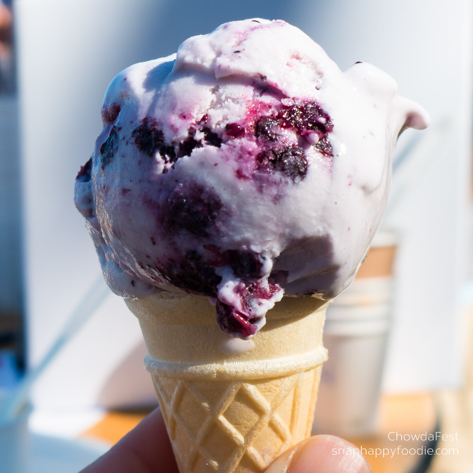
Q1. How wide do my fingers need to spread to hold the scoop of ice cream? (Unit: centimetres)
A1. Around 7.8 centimetres

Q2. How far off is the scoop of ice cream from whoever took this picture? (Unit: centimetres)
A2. Around 16.7 centimetres

